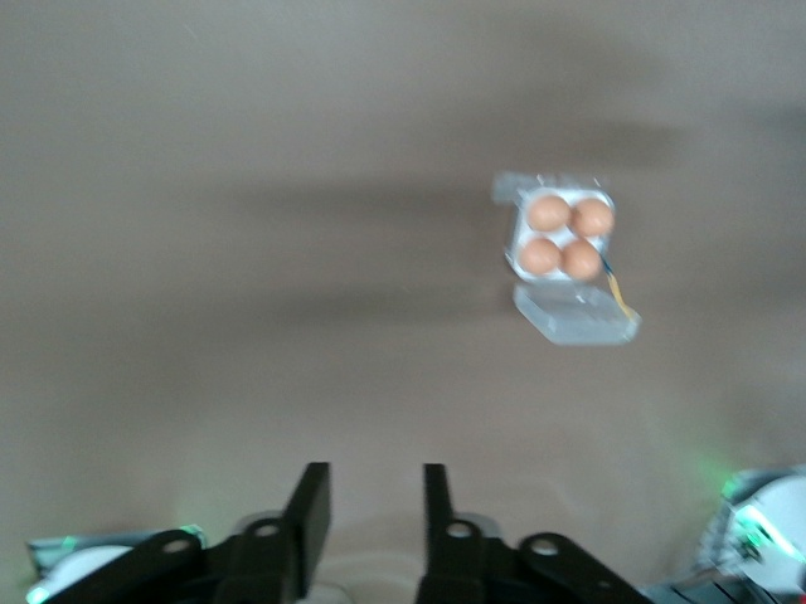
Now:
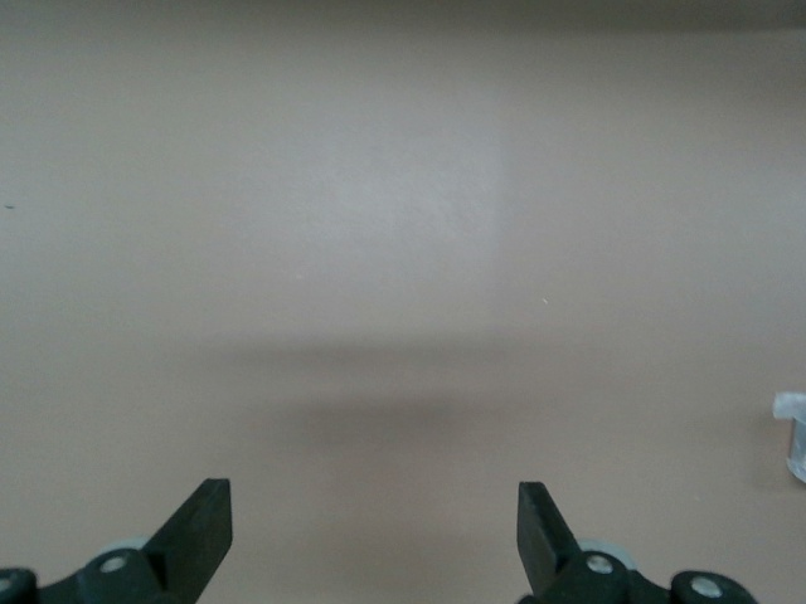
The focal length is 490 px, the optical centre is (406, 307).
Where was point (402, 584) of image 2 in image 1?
[73, 382]
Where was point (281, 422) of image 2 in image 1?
out of view
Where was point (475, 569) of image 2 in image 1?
[157, 365]
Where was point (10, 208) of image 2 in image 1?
out of view
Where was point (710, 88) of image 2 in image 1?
out of view
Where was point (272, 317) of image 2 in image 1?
out of view
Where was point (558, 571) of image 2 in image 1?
on the gripper
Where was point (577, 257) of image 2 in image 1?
out of view
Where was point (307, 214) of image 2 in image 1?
out of view
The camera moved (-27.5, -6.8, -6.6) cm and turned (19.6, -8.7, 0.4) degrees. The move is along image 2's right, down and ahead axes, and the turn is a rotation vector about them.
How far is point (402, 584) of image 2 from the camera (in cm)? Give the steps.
In image 1: (73, 382)
Lens distortion: small
Without the rotation = (73, 382) rotated by (-19.6, 8.7, -0.4) degrees = (143, 557)
Shift in x = 143 - 402 = -259 px
Pixels from centre = 143 - 406 = -263 px
Depth = (focal length × move right - pixels from centre × move ahead) / shift = (490 × (-27.5) - (-263) × (-6.6)) / (-259) = (-13475 - 1735.8) / (-259) = -15210.8 / (-259) = 58.7 cm
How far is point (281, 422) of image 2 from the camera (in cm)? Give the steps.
In image 1: out of view, so can't triangulate
Depth by eye ≈ 55.8 cm
